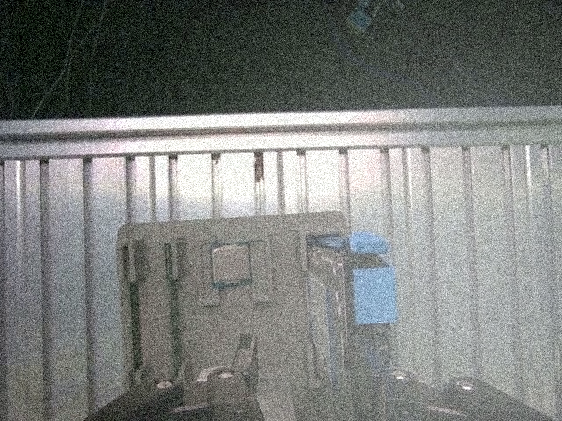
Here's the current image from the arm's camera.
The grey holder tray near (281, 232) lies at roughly 0.316 m from the camera.
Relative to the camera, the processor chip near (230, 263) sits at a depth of 0.304 m.
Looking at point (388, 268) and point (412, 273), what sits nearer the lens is point (388, 268).
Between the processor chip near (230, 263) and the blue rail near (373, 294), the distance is 0.166 m.
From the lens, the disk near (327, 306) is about 0.208 m away.
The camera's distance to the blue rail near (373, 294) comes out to 0.164 m.
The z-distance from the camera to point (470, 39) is 1.165 m.
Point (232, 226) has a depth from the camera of 0.315 m.
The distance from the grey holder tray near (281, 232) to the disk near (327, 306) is 0.118 m.
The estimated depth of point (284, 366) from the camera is 0.311 m.
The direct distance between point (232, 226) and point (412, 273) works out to 0.175 m.
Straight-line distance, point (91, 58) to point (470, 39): 1.260 m.
